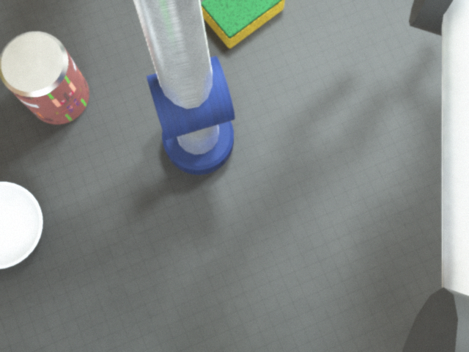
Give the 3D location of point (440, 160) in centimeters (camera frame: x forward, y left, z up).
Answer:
(76.1, -24.8, 1.8)

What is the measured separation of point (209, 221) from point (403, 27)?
34.5 cm

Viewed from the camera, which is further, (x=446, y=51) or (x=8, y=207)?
(x=8, y=207)

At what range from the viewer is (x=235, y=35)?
762 millimetres

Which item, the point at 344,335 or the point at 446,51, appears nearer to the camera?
the point at 446,51

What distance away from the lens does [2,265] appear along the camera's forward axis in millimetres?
711

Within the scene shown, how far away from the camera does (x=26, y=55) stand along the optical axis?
66.9 centimetres

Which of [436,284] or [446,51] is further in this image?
[436,284]

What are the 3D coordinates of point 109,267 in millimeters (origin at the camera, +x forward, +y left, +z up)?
(733, 145, -106)

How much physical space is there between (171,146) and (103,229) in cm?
12.8

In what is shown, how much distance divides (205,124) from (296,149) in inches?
7.78

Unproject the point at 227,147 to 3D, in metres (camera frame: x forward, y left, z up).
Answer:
(0.727, 0.008, 0.033)

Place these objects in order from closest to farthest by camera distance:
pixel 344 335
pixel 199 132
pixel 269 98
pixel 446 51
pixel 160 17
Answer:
pixel 446 51, pixel 160 17, pixel 199 132, pixel 344 335, pixel 269 98

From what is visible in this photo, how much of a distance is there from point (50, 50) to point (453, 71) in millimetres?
437

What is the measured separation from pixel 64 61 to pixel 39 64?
0.03m

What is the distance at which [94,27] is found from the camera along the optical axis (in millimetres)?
794

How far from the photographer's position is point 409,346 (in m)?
0.32

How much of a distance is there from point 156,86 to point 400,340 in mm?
400

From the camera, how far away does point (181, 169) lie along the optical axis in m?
0.75

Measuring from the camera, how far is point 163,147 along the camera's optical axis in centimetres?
76.3

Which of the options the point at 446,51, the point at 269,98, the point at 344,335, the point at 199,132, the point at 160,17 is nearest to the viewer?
the point at 446,51

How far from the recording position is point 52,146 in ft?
2.50

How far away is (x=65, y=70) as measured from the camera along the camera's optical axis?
0.67 metres
